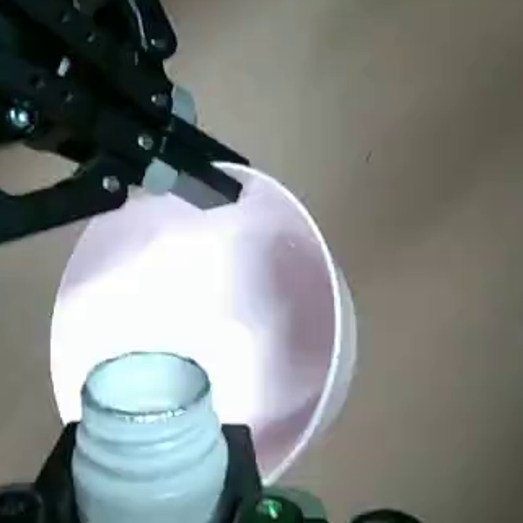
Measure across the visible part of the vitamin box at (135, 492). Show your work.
Actual size ≈ 2.9 cm
Edge pixels: (75, 492), (224, 492)
Size in pixels = 224 - 75 = 149 px
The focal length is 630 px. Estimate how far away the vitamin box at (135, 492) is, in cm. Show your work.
Depth = focal length × actual size / size in pixels = 630 × 2.9 / 149 = 12.3 cm
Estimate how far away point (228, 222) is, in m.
0.236
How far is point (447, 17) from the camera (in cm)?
52.2
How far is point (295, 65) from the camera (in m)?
0.545
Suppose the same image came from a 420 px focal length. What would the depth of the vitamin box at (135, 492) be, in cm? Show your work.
Depth = focal length × actual size / size in pixels = 420 × 2.9 / 149 = 8.2 cm
